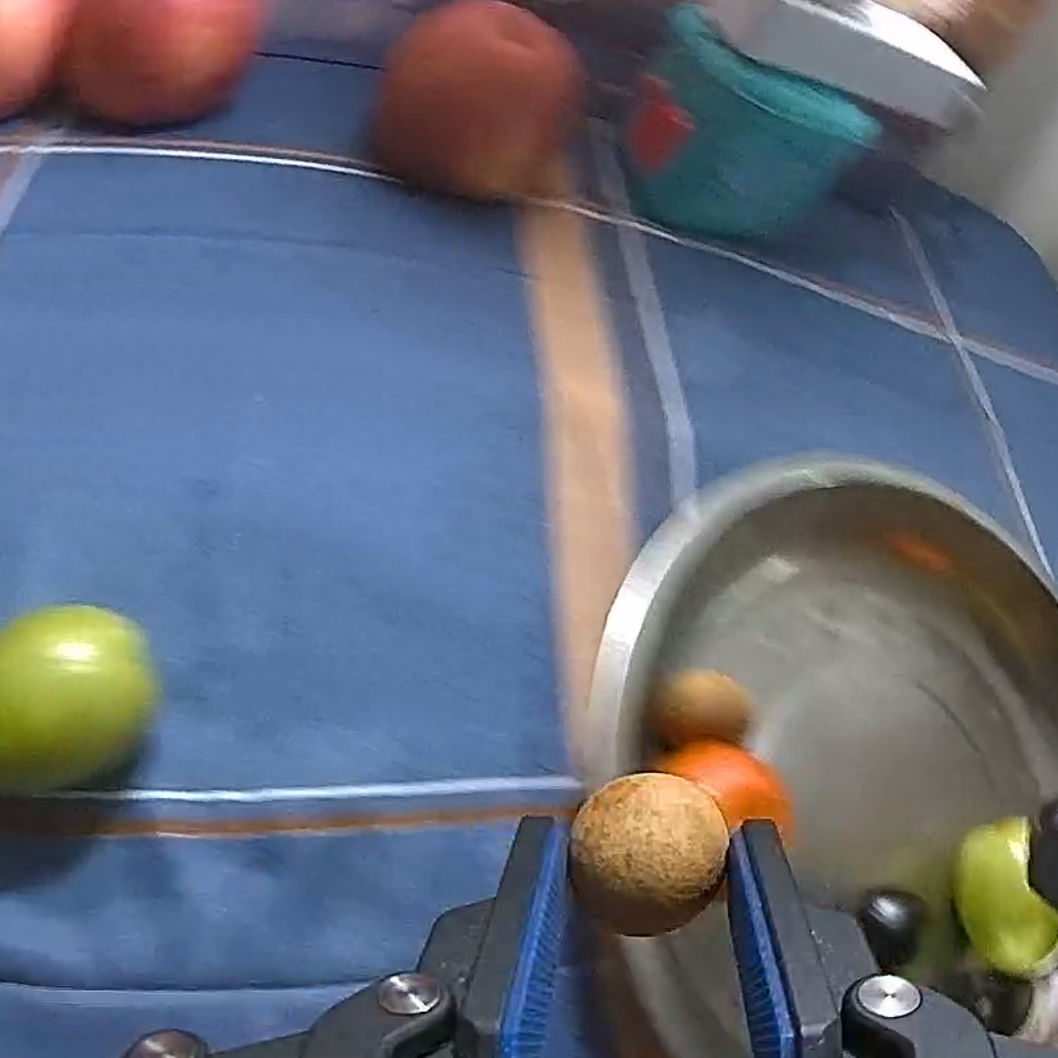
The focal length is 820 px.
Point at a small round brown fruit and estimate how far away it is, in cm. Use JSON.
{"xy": [648, 838], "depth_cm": 12.1}
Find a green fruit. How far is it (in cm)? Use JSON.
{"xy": [52, 707], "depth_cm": 12.9}
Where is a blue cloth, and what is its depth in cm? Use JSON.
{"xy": [228, 395], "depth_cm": 20.0}
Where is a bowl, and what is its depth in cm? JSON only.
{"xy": [928, 688], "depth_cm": 28.1}
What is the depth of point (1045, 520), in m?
0.367
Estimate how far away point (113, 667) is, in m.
0.141
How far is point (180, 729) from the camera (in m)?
0.167
